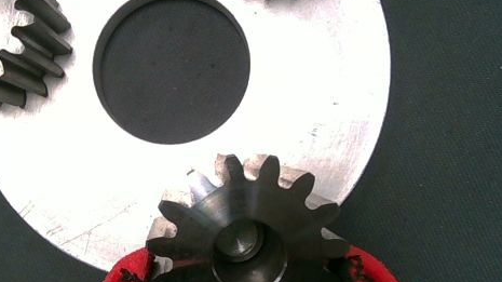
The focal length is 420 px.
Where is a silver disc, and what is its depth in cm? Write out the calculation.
Pixel: (84, 183)
Opposite edges: (61, 60), (376, 141)
Size in pixels = √((376 − 61)² + (141 − 60)²) = 325 px
Real size ≈ 10.5 cm
Depth = focal length × real size ÷ size in pixels = 420 × 10.5 ÷ 325 = 13.6 cm
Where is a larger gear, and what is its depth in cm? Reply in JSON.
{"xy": [245, 243], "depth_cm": 9.0}
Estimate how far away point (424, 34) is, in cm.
13.8
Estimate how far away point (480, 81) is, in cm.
13.7
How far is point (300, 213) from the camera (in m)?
0.083
